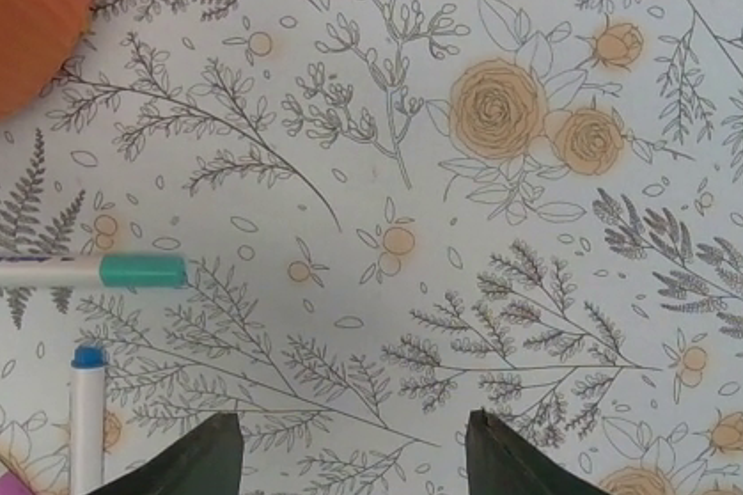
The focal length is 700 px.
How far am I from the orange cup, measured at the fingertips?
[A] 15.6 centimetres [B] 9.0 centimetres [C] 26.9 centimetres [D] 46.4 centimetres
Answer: A
